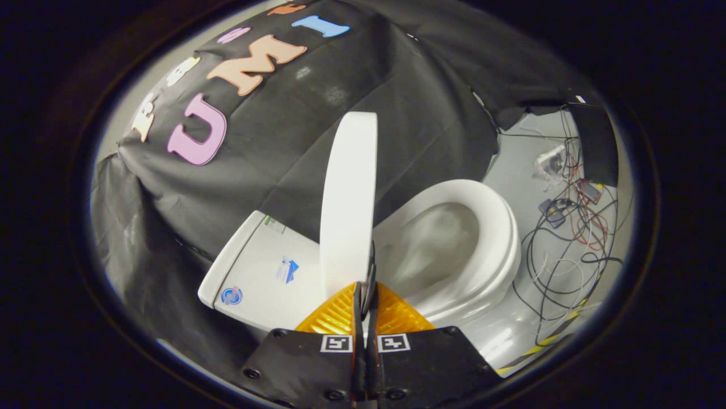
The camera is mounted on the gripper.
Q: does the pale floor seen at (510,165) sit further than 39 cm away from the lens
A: yep
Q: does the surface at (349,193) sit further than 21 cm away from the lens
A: nope
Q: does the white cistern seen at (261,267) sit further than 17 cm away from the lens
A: yep
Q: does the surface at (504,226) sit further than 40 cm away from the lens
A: nope
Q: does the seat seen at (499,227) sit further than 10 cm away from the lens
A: yep
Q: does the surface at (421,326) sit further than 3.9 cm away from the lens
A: yep
